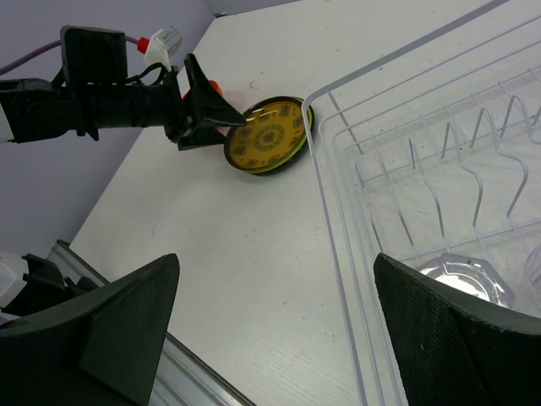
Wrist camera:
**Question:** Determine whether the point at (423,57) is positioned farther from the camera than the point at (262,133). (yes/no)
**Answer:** no

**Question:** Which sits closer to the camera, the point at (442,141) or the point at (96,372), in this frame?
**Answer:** point at (96,372)

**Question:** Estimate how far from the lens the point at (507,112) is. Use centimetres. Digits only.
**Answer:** 37.3

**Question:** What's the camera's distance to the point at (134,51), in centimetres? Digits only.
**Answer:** 80.5

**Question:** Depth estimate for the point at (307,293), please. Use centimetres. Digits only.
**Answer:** 40.1

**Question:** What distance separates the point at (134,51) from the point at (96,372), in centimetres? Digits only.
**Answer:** 89.3

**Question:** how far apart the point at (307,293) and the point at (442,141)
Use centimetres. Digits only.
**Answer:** 24.5

